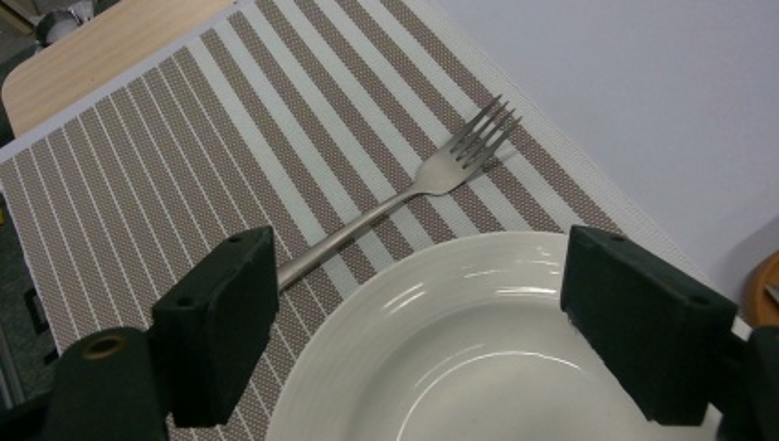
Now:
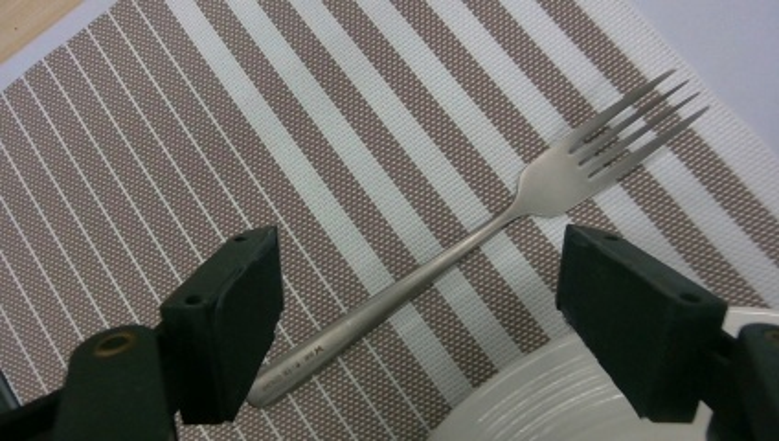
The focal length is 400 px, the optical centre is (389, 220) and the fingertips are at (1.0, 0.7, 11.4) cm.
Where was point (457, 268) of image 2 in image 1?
[372, 230]
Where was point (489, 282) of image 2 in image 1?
[394, 239]
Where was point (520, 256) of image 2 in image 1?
[417, 222]
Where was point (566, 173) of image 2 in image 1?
[449, 165]
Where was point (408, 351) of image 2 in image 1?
[334, 288]
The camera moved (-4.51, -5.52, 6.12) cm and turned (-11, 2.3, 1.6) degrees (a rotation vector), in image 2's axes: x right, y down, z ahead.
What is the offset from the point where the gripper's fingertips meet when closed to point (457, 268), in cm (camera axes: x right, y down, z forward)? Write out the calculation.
In image 1: (372, 230)
Lens distortion: small
With the camera's turn undone = (372, 230) rotated by (11, -2.3, -1.6) degrees = (355, 153)
Parallax in y = 153 − 268 = -115 px
Pixels from centre = 153 − 220 = -67 px
Depth = (focal length × move down − pixels from centre × move ahead) ÷ parallax = (400 × (-5.52) − (-67) × 6.12) ÷ (-115) = (-2208 − (-410.04)) ÷ (-115) = -1797.96 ÷ (-115) = 15.6 cm
Right of the camera = (x − centre x) × depth ÷ focal length = (457 − 389) × 15.6 ÷ 400 = 2.7 cm
Down from the camera = (y − centre y) × depth ÷ focal length = (268 − 220) × 15.6 ÷ 400 = 1.9 cm
Offset = (right, down, depth) − fingertips = (2.7, 1.9, 15.6) − (1.0, 0.7, 11.4) = (1.7, 1.2, 4.2) cm
If I closed now, would that point be between the fingertips? no
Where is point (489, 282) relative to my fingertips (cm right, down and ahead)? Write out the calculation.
In image 1: (394, 239)
Lens distortion: small
With the camera's turn undone = (394, 239) rotated by (11, -2.3, -1.6) degrees = (377, 162)
Parallax in y = 162 − 282 = -120 px
Pixels from centre = 162 − 220 = -58 px
Depth = (focal length × move down − pixels from centre × move ahead) ÷ parallax = (400 × (-5.52) − (-58) × 6.12) ÷ (-120) = (-2208 − (-354.96)) ÷ (-120) = -1853.04 ÷ (-120) = 15.4 cm
Right of the camera = (x − centre x) × depth ÷ focal length = (489 − 389) × 15.4 ÷ 400 = 3.9 cm
Down from the camera = (y − centre y) × depth ÷ focal length = (282 − 220) × 15.4 ÷ 400 = 2.4 cm
Offset = (right, down, depth) − fingertips = (3.9, 2.4, 15.4) − (1.0, 0.7, 11.4) = (2.9, 1.7, 4.0) cm
If I closed now, would that point be between the fingertips? no
